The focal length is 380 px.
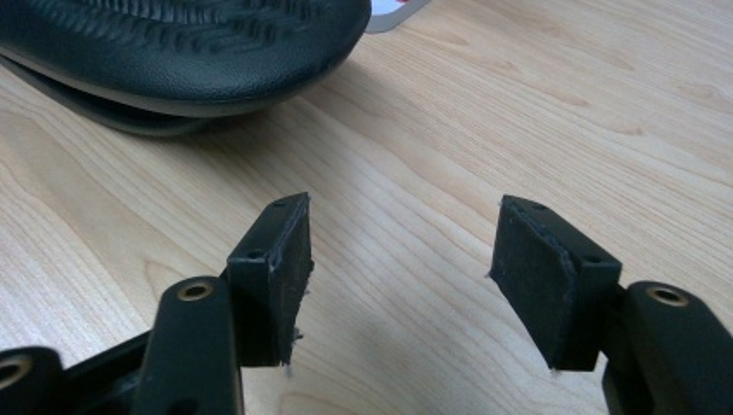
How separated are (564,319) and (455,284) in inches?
3.30

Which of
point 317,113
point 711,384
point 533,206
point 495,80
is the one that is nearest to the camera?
point 711,384

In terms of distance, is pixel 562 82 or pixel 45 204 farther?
pixel 562 82

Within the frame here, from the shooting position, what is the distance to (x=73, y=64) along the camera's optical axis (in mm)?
104

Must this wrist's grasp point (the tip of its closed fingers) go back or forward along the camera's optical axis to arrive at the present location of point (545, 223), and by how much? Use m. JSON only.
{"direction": "back", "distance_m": 0.029}

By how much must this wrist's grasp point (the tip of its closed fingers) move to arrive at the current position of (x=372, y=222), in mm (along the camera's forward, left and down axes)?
(55, 6, 0)

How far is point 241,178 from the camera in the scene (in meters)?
0.174

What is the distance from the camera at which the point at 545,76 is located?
237mm

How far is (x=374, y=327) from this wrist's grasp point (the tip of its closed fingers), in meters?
0.050

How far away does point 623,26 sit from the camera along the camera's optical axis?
0.278 meters

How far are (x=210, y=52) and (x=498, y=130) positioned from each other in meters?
0.157

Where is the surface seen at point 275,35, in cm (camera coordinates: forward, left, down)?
(10.4, 2.5, -4.8)

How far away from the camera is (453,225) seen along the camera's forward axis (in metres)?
0.170

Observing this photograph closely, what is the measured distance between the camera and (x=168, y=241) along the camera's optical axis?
0.154m

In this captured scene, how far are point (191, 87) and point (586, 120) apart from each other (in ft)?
0.699

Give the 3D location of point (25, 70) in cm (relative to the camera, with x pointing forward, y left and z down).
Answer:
(17.8, 16.2, -6.5)

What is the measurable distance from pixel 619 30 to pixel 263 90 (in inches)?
11.59

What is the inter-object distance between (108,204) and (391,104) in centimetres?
14.6

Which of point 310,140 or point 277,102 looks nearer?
point 277,102

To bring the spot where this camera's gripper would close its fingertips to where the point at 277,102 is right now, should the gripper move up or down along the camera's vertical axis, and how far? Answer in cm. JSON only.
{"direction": "up", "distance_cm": 3.5}

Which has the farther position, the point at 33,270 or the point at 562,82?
the point at 562,82

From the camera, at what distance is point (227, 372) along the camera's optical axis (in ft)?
0.163

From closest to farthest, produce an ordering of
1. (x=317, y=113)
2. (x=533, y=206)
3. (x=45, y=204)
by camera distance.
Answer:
(x=533, y=206) → (x=45, y=204) → (x=317, y=113)

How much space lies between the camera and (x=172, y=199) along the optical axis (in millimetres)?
165

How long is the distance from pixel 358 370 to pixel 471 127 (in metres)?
0.139

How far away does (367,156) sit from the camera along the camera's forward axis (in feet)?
0.618

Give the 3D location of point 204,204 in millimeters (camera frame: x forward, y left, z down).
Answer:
(165, 71, -1)
